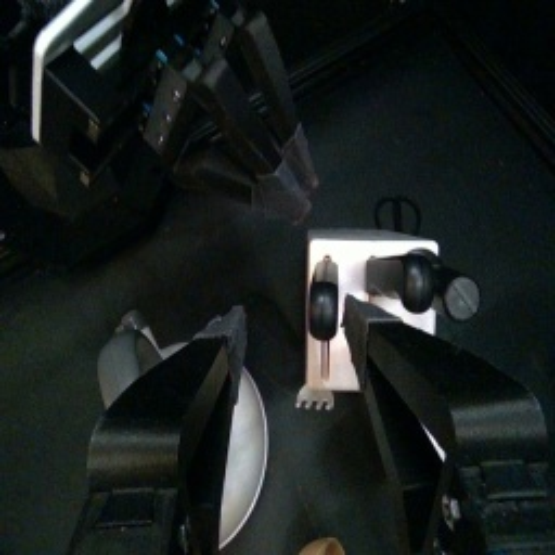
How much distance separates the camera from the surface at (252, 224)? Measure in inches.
14

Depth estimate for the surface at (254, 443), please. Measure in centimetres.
27

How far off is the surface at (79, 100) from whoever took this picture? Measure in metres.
0.12

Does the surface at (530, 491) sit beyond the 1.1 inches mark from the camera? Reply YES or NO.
YES.

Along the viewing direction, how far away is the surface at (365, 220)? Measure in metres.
0.35

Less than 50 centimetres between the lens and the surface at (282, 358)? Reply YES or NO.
YES.

